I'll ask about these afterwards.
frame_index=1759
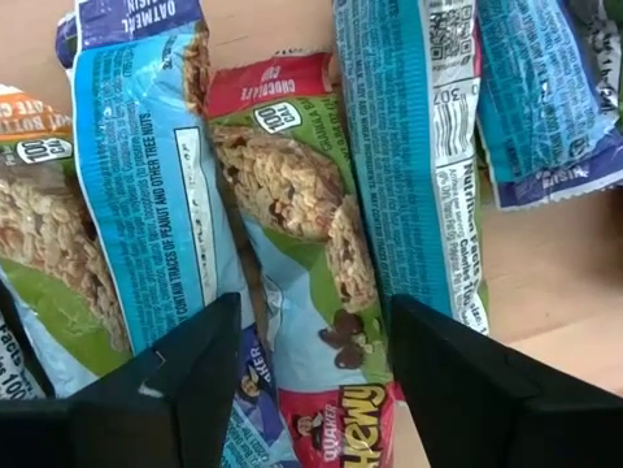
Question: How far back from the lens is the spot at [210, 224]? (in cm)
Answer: 9.2 cm or so.

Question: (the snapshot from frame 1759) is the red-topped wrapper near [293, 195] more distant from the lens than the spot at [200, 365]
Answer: yep

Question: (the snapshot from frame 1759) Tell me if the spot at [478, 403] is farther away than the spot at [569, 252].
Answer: nope

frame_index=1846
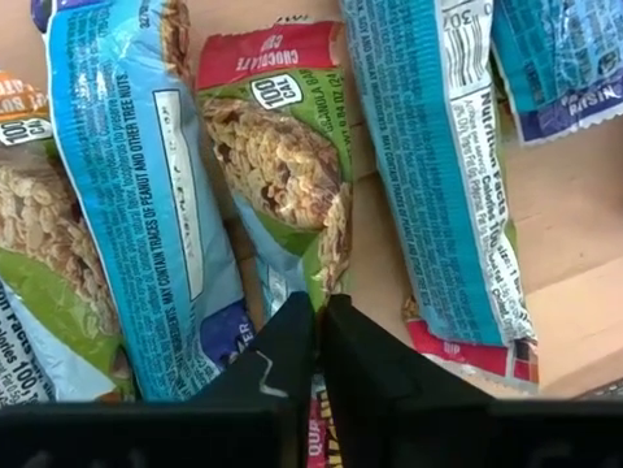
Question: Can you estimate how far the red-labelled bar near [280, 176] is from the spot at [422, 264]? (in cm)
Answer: Somewhere around 4.3 cm.

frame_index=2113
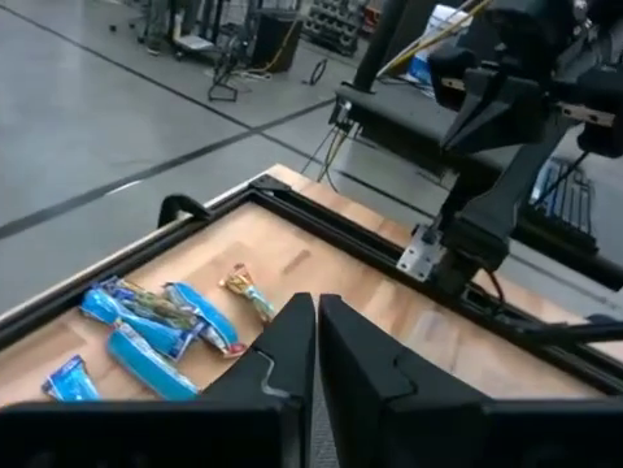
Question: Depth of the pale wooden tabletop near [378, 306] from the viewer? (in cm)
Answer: It's about 62.3 cm away.

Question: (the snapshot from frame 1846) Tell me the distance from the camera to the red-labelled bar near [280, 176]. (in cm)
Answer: Approximately 9.2 cm.

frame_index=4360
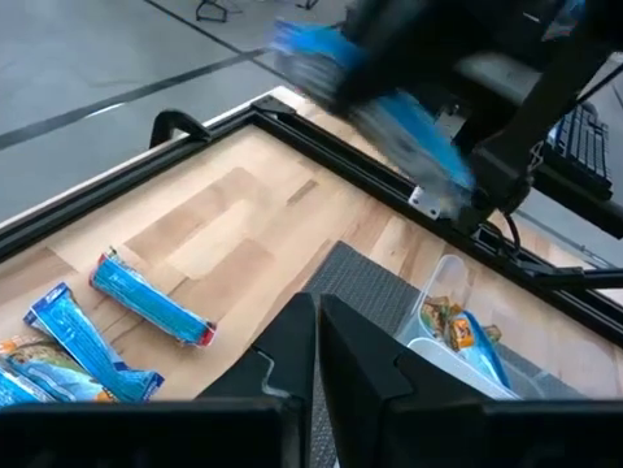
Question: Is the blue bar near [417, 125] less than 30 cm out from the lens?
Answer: yep

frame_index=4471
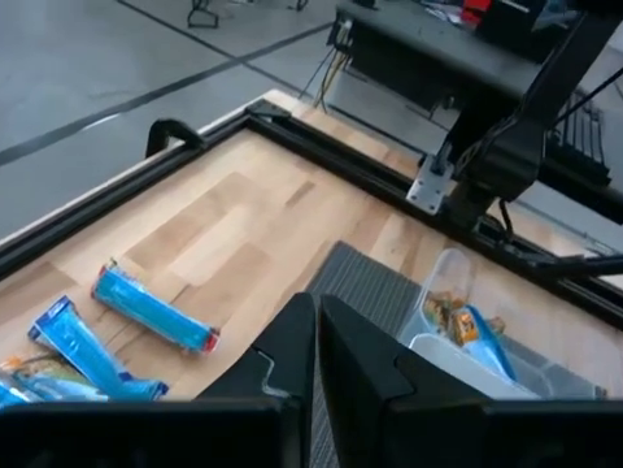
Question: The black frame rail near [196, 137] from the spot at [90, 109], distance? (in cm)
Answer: Roughly 177.2 cm in a straight line.

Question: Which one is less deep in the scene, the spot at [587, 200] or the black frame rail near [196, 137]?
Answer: The black frame rail near [196, 137].

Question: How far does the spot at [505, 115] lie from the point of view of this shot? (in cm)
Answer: Roughly 84.1 cm.

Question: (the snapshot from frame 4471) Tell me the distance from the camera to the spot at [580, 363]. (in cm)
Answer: 53.9 cm or so.

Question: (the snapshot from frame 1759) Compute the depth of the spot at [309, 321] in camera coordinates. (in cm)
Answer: The camera is 10.4 cm from the spot at [309, 321].

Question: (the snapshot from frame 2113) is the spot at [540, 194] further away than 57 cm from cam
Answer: yep

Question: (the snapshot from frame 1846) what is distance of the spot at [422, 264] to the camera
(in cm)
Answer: Maybe 10.8 cm.

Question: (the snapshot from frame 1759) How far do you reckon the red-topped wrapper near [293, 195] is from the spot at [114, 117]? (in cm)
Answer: My estimate is 4.2 cm.

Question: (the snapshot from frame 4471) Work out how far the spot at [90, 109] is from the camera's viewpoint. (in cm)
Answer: About 198.9 cm from the camera.

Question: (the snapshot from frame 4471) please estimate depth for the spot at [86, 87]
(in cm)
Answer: It's about 211.4 cm away.

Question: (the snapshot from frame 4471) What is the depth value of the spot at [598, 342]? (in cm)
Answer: It's roughly 58.2 cm from the lens.

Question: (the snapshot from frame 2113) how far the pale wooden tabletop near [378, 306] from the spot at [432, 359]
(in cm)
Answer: Around 10.3 cm, point to point.

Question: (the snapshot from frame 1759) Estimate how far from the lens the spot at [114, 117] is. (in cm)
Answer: It's 8.4 cm away.

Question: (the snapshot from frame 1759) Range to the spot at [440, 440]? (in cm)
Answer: 8.1 cm or so.

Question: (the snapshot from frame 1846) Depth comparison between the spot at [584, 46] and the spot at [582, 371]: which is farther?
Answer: The spot at [582, 371] is further.

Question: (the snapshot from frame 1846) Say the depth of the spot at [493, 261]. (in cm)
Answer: Estimated at 10.6 cm.

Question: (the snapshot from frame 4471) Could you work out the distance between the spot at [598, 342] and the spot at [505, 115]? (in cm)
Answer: About 45.4 cm.

